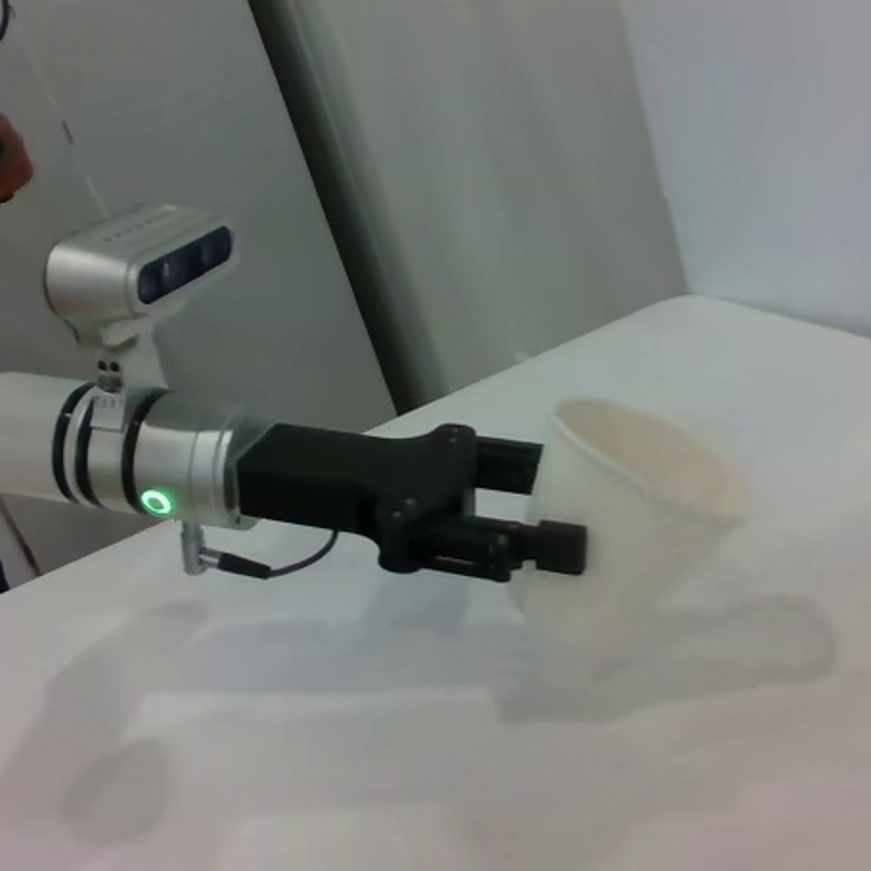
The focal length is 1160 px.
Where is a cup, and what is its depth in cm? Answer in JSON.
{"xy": [663, 531], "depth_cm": 42.6}
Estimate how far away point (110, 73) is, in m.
2.17
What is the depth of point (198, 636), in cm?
65.0
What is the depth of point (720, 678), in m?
0.48
